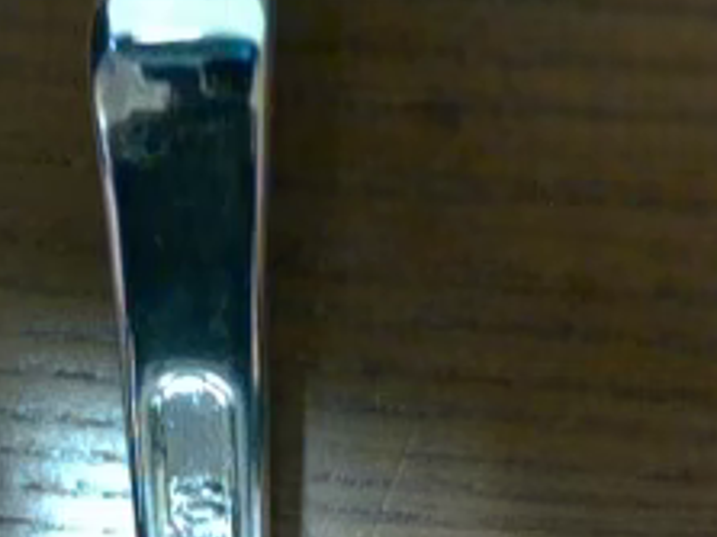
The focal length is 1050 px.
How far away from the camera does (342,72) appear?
0.077 m

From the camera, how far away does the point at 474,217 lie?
8.2 cm

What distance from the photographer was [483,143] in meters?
0.080

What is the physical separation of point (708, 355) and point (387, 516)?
1.19 inches

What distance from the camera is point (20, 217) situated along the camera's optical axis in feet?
0.264

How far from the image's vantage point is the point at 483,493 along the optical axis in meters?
0.090

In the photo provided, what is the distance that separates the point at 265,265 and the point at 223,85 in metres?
0.014

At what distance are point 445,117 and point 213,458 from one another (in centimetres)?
3.2

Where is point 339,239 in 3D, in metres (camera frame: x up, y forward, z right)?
(0.002, 0.082, -0.002)

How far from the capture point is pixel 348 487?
9.0 cm

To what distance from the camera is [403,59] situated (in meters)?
0.077

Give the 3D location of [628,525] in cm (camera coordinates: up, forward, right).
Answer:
(-2.3, 9.2, 2.4)

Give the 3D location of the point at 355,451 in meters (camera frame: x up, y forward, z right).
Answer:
(-0.016, 0.088, 0.000)

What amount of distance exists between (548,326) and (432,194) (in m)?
0.015

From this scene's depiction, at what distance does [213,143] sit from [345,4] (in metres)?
0.014

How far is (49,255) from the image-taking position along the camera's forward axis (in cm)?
8.1

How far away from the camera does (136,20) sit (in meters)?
0.069
